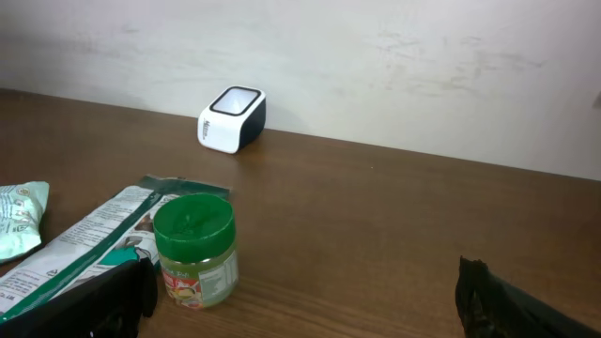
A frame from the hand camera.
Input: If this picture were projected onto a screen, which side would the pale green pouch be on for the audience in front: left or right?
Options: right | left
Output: left
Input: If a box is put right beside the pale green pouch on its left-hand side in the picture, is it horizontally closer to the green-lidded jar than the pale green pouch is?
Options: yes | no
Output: no
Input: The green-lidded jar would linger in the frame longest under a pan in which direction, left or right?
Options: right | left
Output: left
